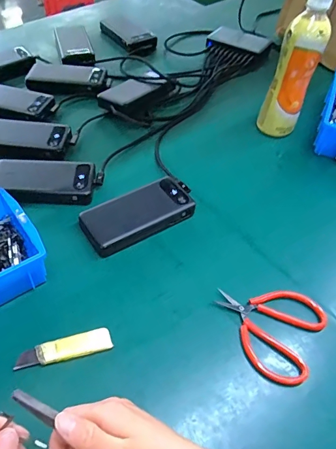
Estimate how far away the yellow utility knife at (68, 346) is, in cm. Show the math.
Opposite edges: (16, 361), (110, 337)
Real size across the view ~ 10.8 cm
Apparent size = sqrt((110 - 16)**2 + (361 - 337)**2) = 97 px
Focal length ~ 380 px
Depth = focal length * real size / apparent size = 380 * 10.8 / 97 = 42.3 cm
